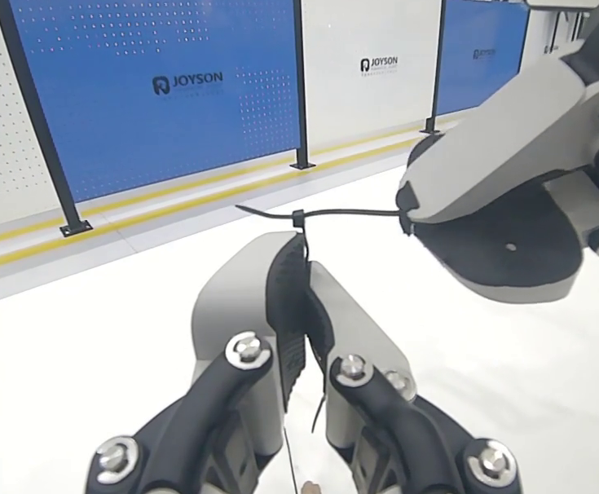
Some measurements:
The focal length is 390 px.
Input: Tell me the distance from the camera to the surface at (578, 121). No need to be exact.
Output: 8cm.
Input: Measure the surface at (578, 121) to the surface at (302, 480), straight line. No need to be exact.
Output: 21cm.
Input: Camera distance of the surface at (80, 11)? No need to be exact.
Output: 169cm.
